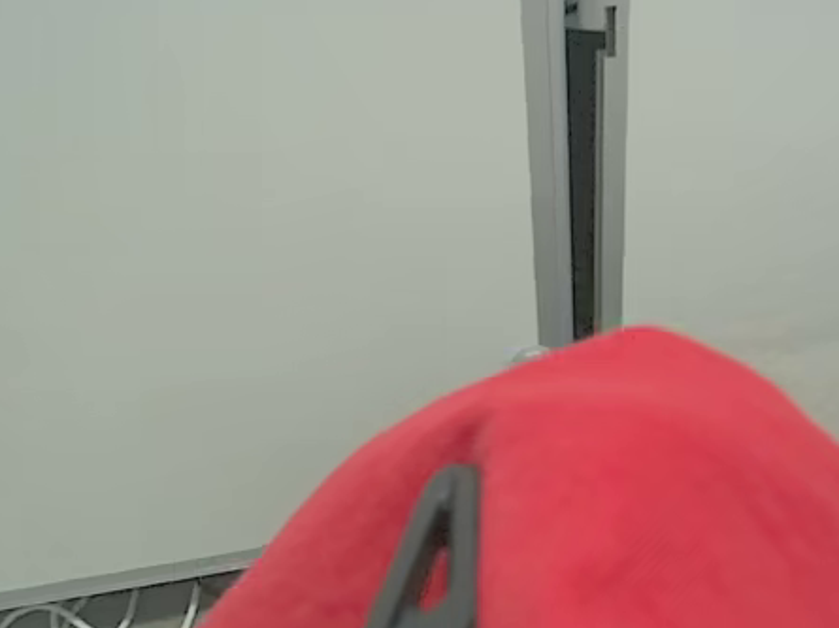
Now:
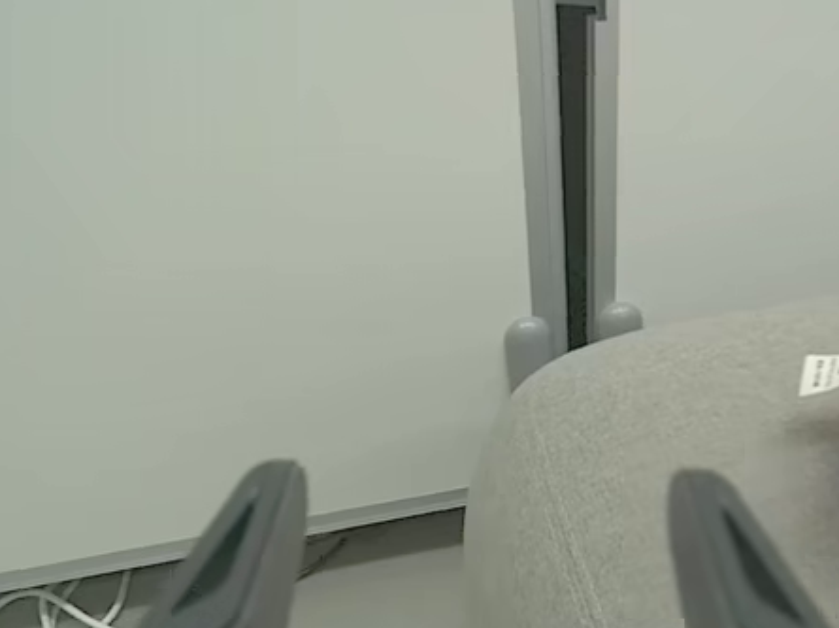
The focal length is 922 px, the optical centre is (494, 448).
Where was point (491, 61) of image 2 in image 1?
[498, 94]
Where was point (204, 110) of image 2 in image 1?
[213, 142]
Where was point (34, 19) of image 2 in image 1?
[45, 55]
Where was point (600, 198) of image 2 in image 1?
[606, 228]
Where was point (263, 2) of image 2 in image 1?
[271, 37]
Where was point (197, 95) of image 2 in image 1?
[205, 128]
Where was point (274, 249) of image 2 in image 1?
[281, 278]
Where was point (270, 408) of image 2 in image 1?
[277, 431]
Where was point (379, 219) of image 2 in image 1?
[386, 249]
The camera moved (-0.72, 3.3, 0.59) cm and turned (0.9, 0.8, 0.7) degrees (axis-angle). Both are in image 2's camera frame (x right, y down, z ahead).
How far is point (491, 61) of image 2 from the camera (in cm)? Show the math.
Match in image 1: (498, 94)
Lens distortion: small
Corrected for the turn = (498, 94) rotated by (-0.9, -0.8, -0.7) degrees = (481, 111)
Shift in y = 111 - 61 = 50 px
Pixels from centre = 111 - 448 = -337 px
Depth = (focal length * move down - pixels from centre * move ahead) / shift = (922 * 3.3 - (-337) * 0.59) / 50 = (3042.6 - (-198.83)) / 50 = 3241.43 / 50 = 64.8 cm
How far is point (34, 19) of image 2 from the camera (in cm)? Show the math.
Match in image 1: (45, 55)
Lens distortion: small
Corrected for the turn = (45, 55) rotated by (-0.9, -0.8, -0.7) degrees = (27, 75)
Shift in y = 75 - 19 = 56 px
Pixels from centre = 75 - 448 = -373 px
Depth = (focal length * move down - pixels from centre * move ahead) / shift = (922 * 3.3 - (-373) * 0.59) / 56 = (3042.6 - (-220.07)) / 56 = 3262.67 / 56 = 58.3 cm
